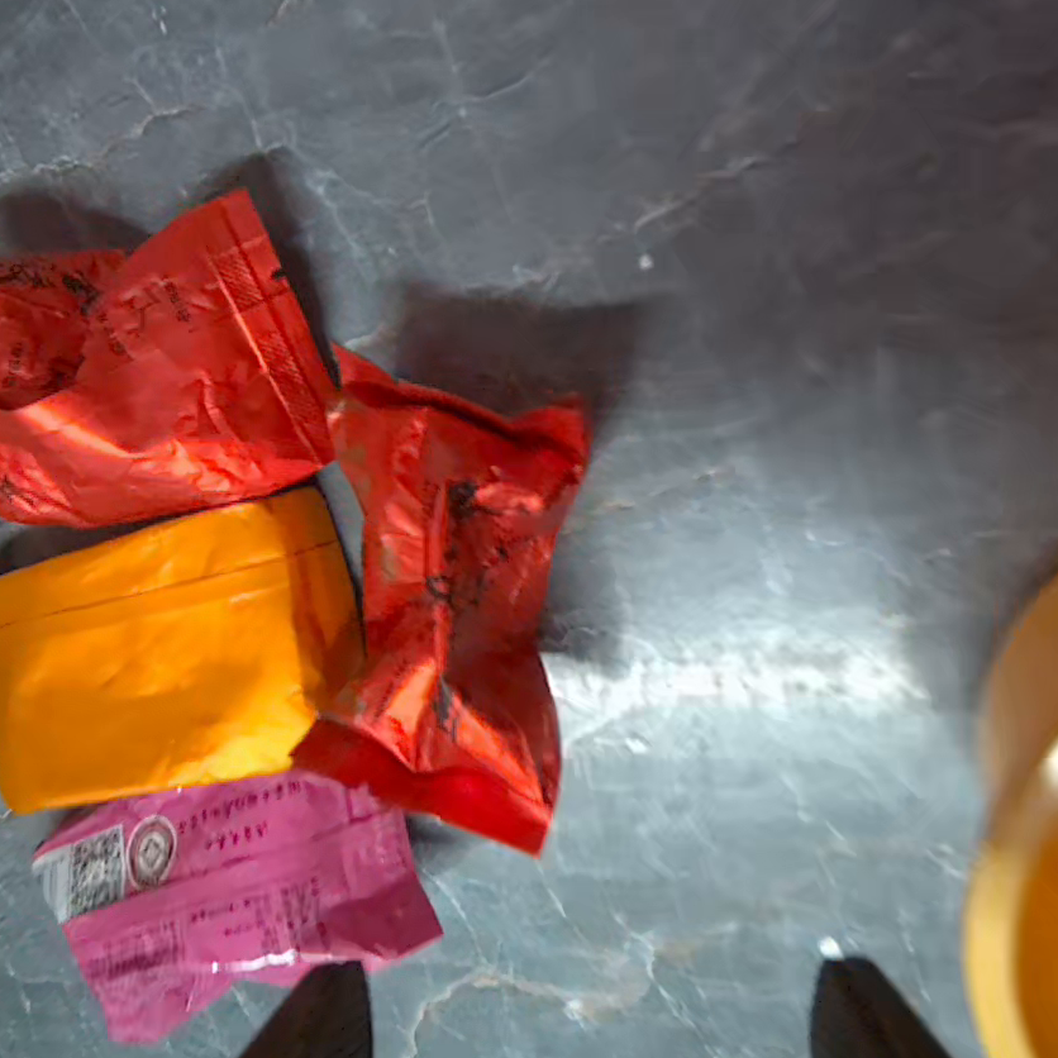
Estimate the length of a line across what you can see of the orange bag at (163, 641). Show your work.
Real size ≈ 5.4 cm
Edges: (135, 532), (200, 784)
Size in pixels = √((200 − 135)² + (784 − 532)²) = 260 px
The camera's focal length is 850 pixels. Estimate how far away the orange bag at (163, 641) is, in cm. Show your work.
Depth = focal length × real size ÷ size in pixels = 850 × 5.4 ÷ 260 = 17.7 cm
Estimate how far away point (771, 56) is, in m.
0.15
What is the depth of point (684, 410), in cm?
17.3
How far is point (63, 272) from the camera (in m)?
0.18
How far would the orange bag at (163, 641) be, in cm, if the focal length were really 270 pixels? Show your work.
Depth = focal length × real size ÷ size in pixels = 270 × 5.4 ÷ 260 = 5.6 cm
